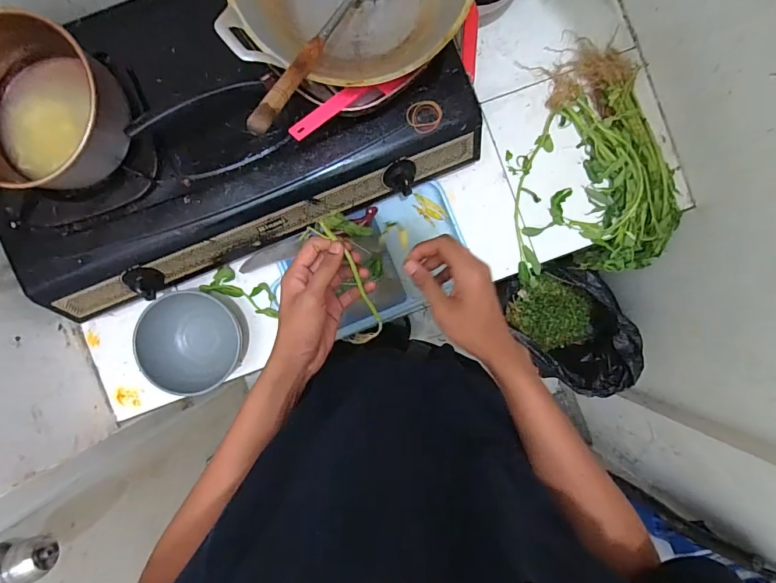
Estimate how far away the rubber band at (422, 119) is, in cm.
57.4
